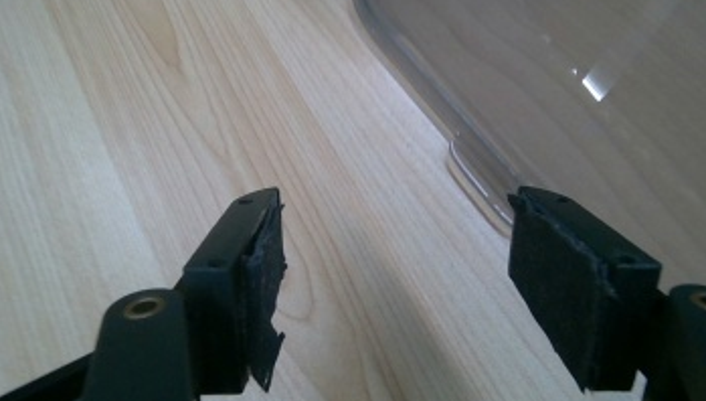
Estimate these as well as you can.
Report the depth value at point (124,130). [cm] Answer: 17.4 cm
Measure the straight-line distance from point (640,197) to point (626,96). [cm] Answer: 4.2 cm
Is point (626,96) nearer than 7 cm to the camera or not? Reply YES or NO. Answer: NO
